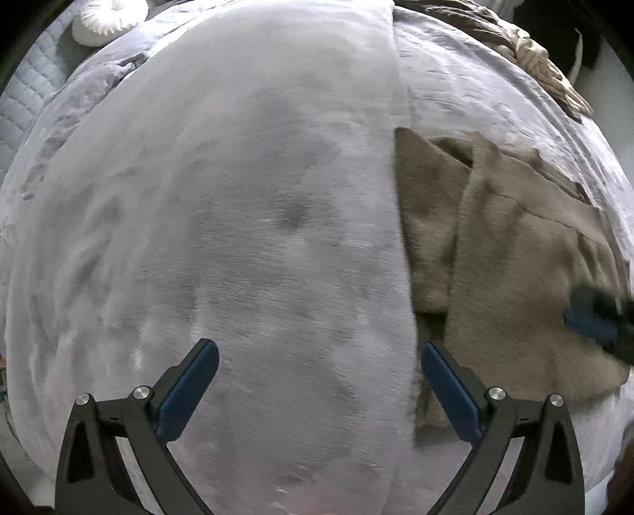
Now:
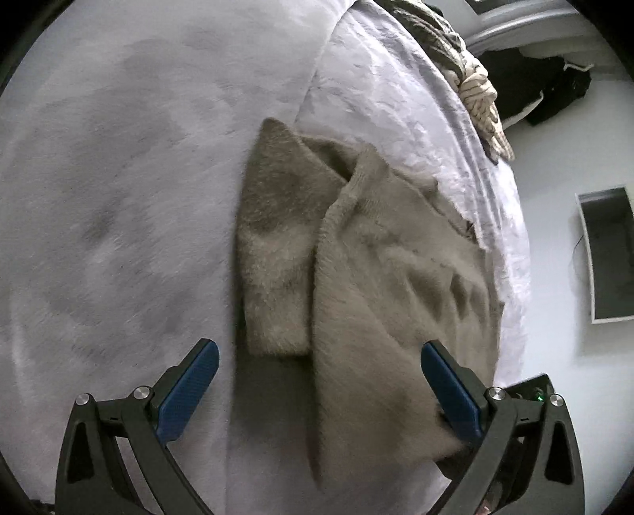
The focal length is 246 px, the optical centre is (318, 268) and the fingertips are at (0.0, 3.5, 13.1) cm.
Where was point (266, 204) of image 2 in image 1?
[418, 193]
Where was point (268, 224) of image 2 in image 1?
[424, 208]
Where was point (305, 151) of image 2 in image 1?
[433, 147]
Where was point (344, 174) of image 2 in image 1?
[466, 161]
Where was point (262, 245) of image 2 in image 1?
[422, 226]
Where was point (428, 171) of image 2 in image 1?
[527, 144]
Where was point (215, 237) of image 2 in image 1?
[387, 220]
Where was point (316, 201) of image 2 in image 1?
[454, 185]
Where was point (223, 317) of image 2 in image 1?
[404, 281]
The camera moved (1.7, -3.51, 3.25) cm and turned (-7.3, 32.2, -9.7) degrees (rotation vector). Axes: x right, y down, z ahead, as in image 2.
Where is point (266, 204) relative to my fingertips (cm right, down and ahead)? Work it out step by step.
Same point in image 1: (418, 193)
Lens distortion: too large to triangulate
Estimated depth ≈ 13.1 cm
Right of the camera ≈ -2.9 cm
Down from the camera ≈ -3.6 cm
From the fingertips = (right, down, depth) − fingertips = (-2.9, -3.6, 13.1) − (0.0, 3.5, 13.1) = (-2.9, -7.1, 0.0) cm
Between the fingers? no
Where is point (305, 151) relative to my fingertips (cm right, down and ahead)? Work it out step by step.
Same point in image 1: (433, 147)
Lens distortion: too large to triangulate
Estimated depth ≈ 14.5 cm
Right of the camera ≈ -0.9 cm
Down from the camera ≈ -7.6 cm
From the fingertips = (right, down, depth) − fingertips = (-0.9, -7.6, 14.5) − (0.0, 3.5, 13.1) = (-0.9, -11.1, 1.4) cm
Between the fingers? no
